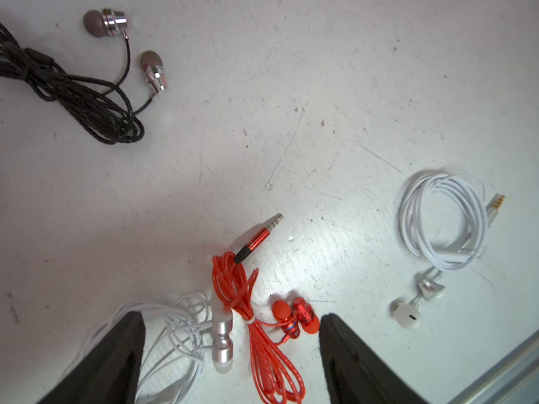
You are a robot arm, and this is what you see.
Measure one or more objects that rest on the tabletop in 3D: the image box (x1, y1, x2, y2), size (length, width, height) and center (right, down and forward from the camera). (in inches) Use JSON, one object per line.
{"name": "white earphones", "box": [212, 294, 234, 374], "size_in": [1.6, 0.5, 0.6], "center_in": [-1.1, 3.0, 5.3]}

